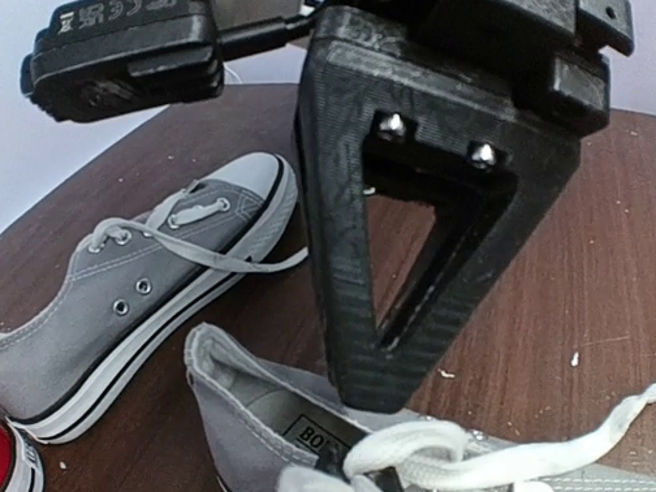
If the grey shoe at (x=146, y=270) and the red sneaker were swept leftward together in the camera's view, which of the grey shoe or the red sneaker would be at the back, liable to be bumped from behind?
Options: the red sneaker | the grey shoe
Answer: the grey shoe
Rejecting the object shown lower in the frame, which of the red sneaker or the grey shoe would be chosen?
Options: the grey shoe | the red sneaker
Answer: the grey shoe
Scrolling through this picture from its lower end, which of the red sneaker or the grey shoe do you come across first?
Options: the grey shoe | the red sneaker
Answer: the red sneaker
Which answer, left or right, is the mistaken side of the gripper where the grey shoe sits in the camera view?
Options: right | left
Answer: right
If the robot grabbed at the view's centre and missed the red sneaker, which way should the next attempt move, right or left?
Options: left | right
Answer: left
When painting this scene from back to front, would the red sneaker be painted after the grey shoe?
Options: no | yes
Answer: yes
